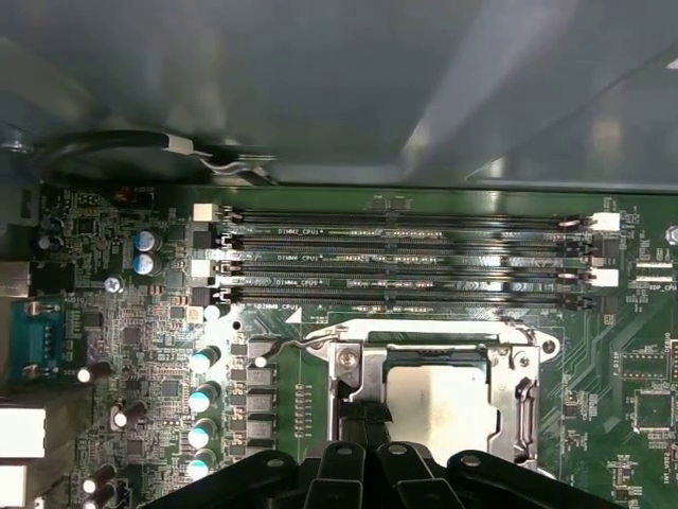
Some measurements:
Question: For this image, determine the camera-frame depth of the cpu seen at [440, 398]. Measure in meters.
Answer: Estimated at 0.164 meters.

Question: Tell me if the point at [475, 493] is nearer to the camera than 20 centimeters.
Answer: Yes

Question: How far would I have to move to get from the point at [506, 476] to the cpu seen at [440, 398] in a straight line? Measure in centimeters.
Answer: Roughly 6.1 centimeters in a straight line.

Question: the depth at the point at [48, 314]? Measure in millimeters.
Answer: That's 168 millimeters.

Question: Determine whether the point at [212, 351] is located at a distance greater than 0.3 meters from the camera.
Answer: No

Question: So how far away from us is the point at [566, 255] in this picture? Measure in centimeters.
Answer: 16.8 centimeters.

